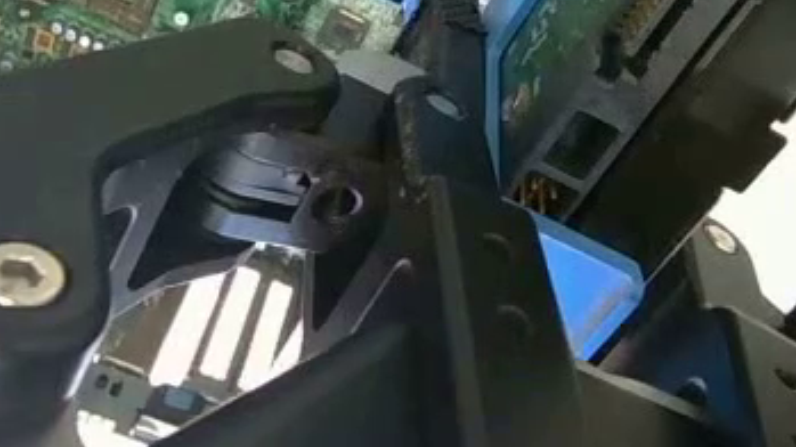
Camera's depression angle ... 53 deg
